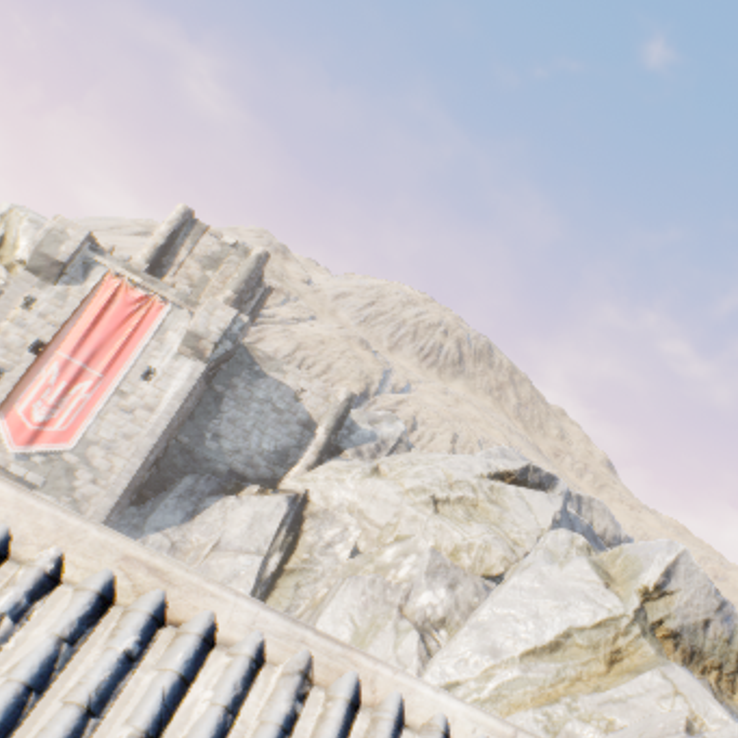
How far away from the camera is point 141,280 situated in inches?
1385

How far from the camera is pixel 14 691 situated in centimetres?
232

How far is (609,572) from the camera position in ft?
82.8

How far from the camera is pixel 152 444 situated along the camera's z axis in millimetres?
33573

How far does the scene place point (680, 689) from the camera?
19008 mm

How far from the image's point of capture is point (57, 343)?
112 feet

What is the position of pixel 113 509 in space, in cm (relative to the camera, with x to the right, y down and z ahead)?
(-1082, 626, 3319)

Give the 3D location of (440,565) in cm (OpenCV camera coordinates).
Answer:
(298, 785, 2735)

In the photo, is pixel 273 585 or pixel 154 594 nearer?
pixel 154 594

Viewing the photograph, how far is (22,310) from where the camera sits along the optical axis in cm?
3451

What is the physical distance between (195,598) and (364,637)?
80.3ft

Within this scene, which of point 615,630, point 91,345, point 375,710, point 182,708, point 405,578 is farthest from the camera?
point 91,345

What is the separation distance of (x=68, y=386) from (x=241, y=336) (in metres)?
7.60

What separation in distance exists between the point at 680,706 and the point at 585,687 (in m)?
3.20

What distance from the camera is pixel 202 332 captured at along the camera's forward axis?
34.5 meters

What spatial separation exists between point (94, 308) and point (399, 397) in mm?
44907

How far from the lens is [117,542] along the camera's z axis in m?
2.74

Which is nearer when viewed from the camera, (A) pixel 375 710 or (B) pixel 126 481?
(A) pixel 375 710

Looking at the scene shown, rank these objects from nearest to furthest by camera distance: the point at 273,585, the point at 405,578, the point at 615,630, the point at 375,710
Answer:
1. the point at 375,710
2. the point at 615,630
3. the point at 405,578
4. the point at 273,585

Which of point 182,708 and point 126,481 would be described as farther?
point 126,481

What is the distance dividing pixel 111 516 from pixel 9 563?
108ft

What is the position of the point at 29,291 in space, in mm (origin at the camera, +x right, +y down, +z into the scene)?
(-14823, -3462, 34718)

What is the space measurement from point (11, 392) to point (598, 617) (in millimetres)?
26446
